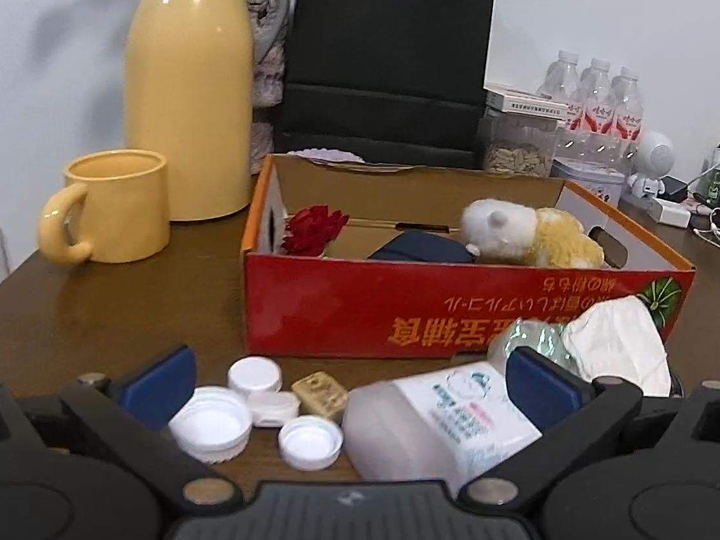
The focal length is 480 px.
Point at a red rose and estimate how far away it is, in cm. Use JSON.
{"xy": [313, 228], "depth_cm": 37.4}
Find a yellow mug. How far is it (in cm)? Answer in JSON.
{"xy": [111, 202], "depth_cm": 35.2}
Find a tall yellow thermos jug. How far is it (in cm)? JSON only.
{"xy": [190, 58], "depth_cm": 40.9}
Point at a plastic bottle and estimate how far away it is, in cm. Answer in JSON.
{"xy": [628, 99], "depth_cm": 67.6}
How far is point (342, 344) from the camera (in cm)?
28.6
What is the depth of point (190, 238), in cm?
43.2
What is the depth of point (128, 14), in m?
0.63
